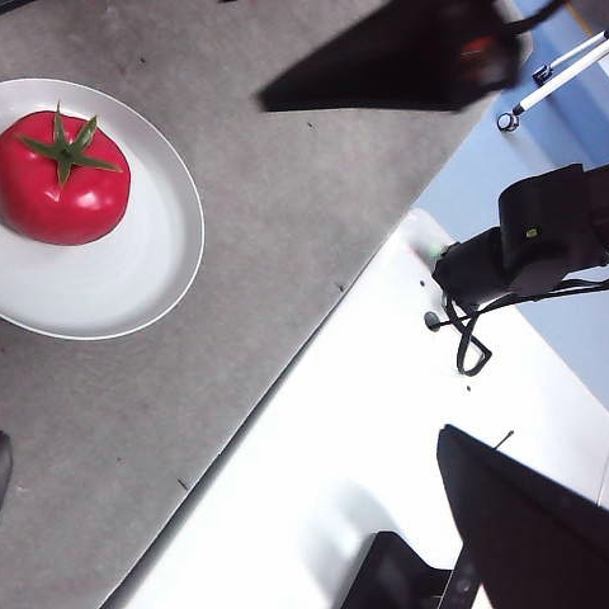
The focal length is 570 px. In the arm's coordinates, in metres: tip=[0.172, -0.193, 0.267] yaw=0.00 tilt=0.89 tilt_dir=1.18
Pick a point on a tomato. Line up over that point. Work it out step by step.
Tomato: at (60, 176)
Where the gripper would land: (41, 528)
Gap right in the image ≈ -0.026 m (as if seen from straight overhead; perspective puts the point's pixel right of the landing spot)
Gap up in the image ≈ 0.184 m
Image right, in the arm's axes = (cos(yaw), sin(yaw)) = (cos(0.00), sin(0.00)) = (1.000, 0.000)
Image up, in the arm's axes = (-sin(yaw), cos(yaw)) = (0.000, 1.000)
Move = gap right · image right + gap up · image up = -0.026 · (1.000, 0.000) + 0.184 · (0.000, 1.000) = (-0.026, 0.184) m
New position = tip + move = (0.172, -0.193) + (-0.026, 0.184) = (0.146, -0.009) m
Length of the move = √((-0.026)² + 0.184²) = 0.186 m
Lined up before moving (within 0.02 m)? 0.186 ≥ 0.02, so no
